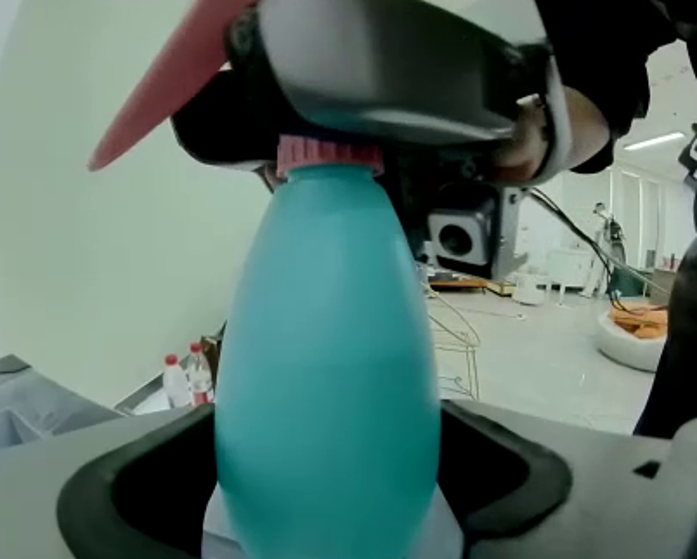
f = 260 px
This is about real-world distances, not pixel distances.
What is the direct line distance between point (x=214, y=297) and point (x=146, y=141)? Answer: I get 61.7 centimetres.
What's the distance between point (x=470, y=360) and point (x=238, y=235)? Answer: approx 205.2 centimetres
Depth to point (x=214, y=297), please. Answer: Roughly 96.4 centimetres.
nearer the camera? point (x=345, y=459) or point (x=238, y=235) Answer: Point (x=345, y=459) is nearer the lens.
quick q: point (x=146, y=141) under 30 centimetres from the cam? Reply YES or NO. Answer: NO
